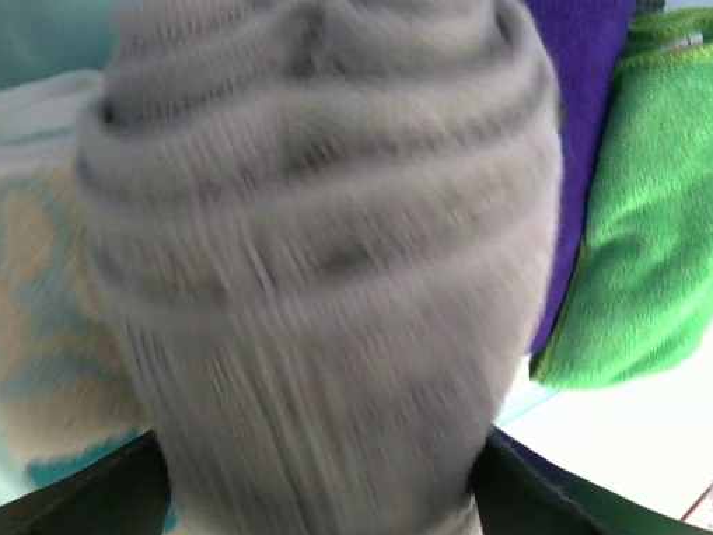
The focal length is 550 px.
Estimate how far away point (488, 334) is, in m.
0.12
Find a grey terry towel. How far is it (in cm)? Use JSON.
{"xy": [318, 181], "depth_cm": 10.2}
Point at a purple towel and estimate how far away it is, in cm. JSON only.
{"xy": [583, 31], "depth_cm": 18.8}
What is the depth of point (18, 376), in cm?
13.4
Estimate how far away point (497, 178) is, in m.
0.11
